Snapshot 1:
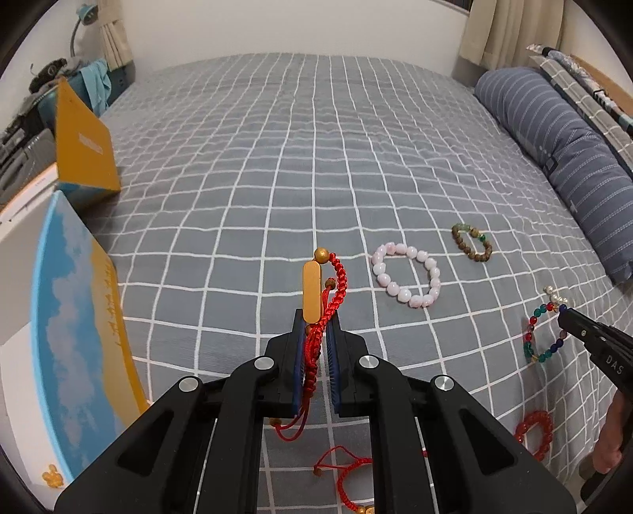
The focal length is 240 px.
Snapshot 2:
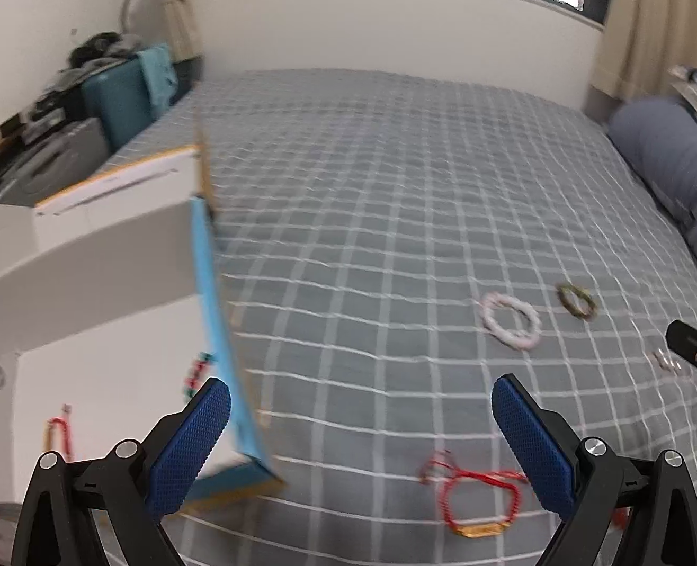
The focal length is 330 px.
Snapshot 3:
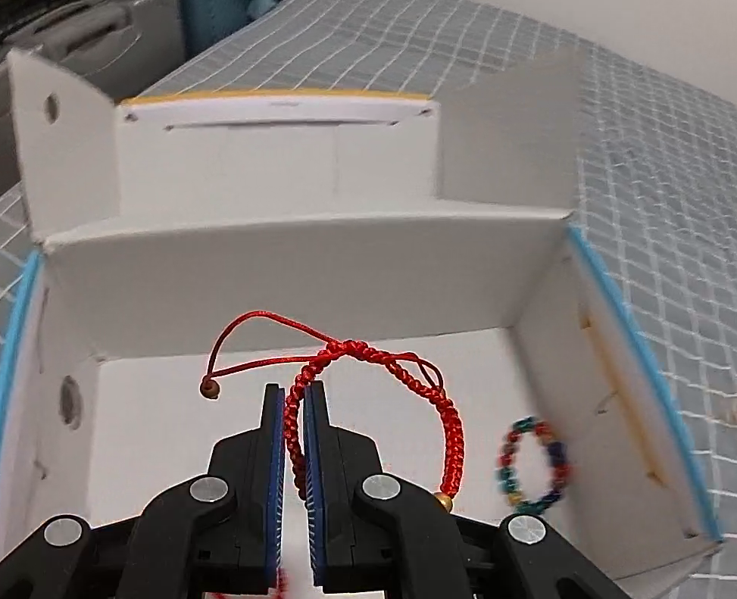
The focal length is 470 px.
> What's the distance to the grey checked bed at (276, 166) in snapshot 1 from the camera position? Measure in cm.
It's about 32.0 cm away.
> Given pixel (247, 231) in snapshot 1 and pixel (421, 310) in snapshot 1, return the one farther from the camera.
Pixel (247, 231) in snapshot 1 is the more distant one.
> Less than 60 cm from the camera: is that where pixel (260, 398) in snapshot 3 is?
yes
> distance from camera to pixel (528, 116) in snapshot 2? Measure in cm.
77.5 cm, roughly.
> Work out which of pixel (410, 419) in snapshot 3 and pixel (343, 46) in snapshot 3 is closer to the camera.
That's pixel (410, 419) in snapshot 3.
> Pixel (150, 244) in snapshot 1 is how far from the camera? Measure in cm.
22.4 cm from the camera.
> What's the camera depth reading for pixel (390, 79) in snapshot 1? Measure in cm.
About 61.6 cm from the camera.
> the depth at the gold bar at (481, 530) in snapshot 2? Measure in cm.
Around 17.8 cm.
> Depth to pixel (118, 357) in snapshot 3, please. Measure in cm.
Estimated at 29.7 cm.
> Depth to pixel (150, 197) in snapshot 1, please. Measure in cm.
Approximately 27.8 cm.
